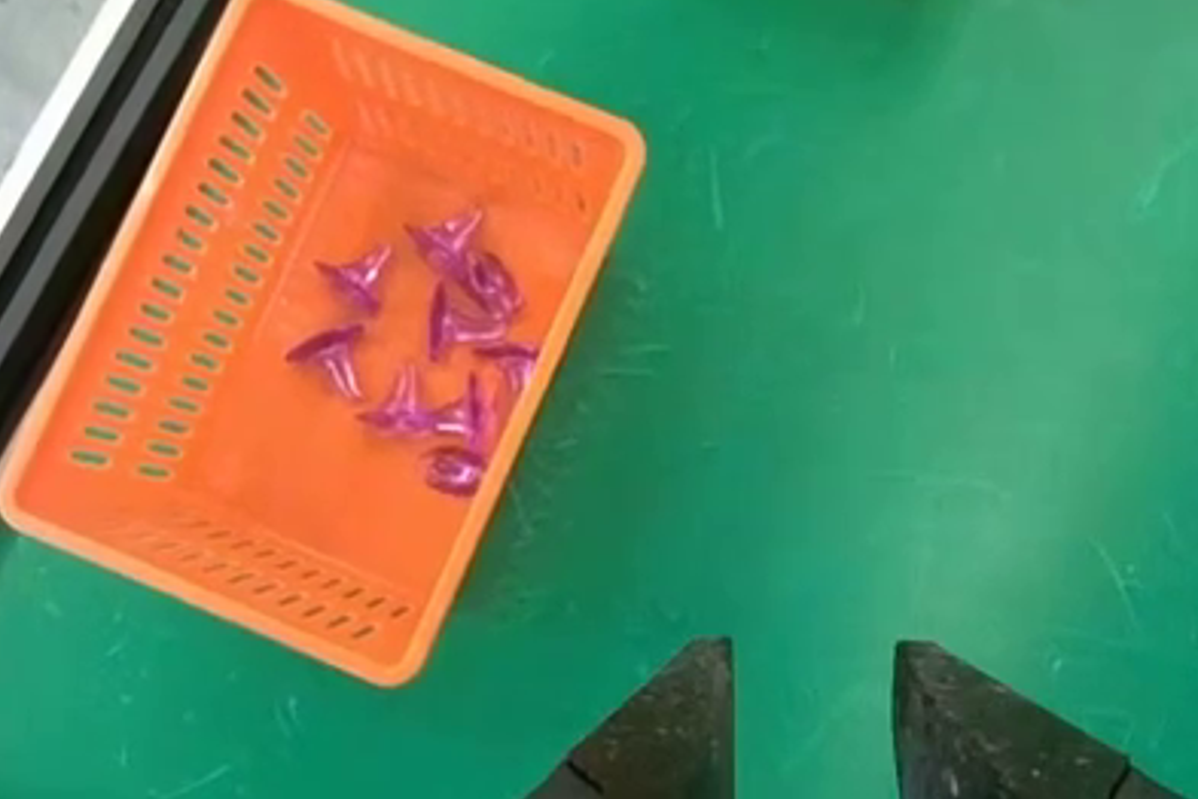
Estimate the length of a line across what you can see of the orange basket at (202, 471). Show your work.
Actual size ≈ 15.2 cm
Edges: (199, 605), (441, 45)
Apparent size = √((441 - 199)² + (605 - 45)²) = 610 px
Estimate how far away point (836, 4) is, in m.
0.312
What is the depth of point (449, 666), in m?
0.296
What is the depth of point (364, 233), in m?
0.298
